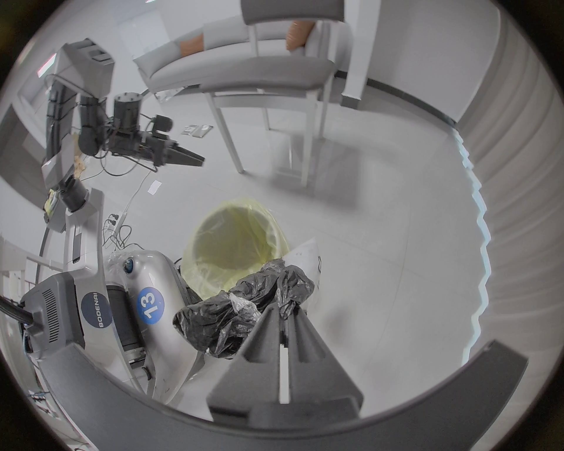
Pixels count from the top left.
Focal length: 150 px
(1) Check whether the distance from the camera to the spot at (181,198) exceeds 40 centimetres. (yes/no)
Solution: Yes
